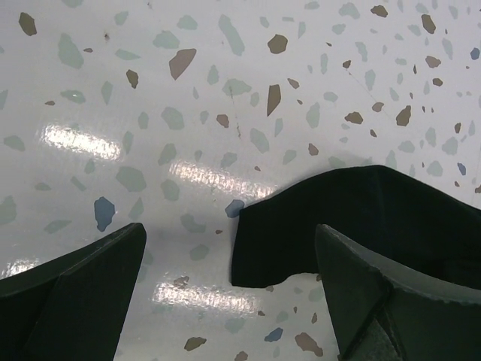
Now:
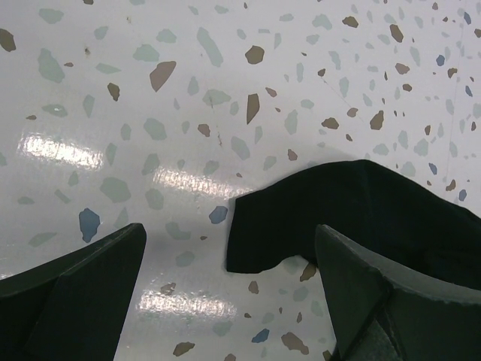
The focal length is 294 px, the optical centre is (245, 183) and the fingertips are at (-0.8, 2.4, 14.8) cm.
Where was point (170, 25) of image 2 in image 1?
[191, 11]
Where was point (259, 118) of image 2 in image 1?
[280, 110]
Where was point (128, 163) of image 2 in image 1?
[144, 152]
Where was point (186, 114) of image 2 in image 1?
[204, 104]
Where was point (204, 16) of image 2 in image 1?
[227, 2]
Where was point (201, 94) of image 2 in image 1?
[220, 83]
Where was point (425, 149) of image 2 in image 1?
[454, 148]
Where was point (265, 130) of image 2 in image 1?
[286, 123]
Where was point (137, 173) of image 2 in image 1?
[153, 163]
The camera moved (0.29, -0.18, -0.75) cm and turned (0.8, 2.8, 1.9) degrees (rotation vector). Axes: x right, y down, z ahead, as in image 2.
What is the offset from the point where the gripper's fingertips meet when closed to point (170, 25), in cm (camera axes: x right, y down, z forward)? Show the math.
Same point in image 1: (191, 11)
Lens distortion: small
With the camera's turn undone = (191, 11) rotated by (-0.8, -2.8, -1.9) degrees = (171, 17)
Parallax in y = 17 - 25 = -8 px, too small to triangulate
Estimated depth ≈ 21.7 cm
Right of the camera ≈ -5.6 cm
Down from the camera ≈ -11.8 cm
From the fingertips = (right, down, depth) - fingertips = (-5.6, -11.8, 21.7) - (-0.8, 2.4, 14.8) = (-4.8, -14.2, 6.9) cm
Between the fingers? no
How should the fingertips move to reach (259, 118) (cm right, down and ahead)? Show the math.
Same point in image 1: (280, 110)
Lens distortion: small
With the camera's turn undone = (280, 110) rotated by (-0.8, -2.8, -1.9) degrees = (263, 114)
Parallax in x = 263 - 259 = 4 px, too small to triangulate
Estimated depth ≈ 24.2 cm
Right of the camera = (x - centre x) * depth / focal length = (259 - 245) * 24.2 / 294 = 1.2 cm
Down from the camera = (y - centre y) * depth / focal length = (118 - 183) * 24.2 / 294 = -5.4 cm
From the fingertips = (right, down, depth) - fingertips = (1.2, -5.4, 24.2) - (-0.8, 2.4, 14.8) = (2.0, -7.8, 9.4) cm
Between the fingers? no
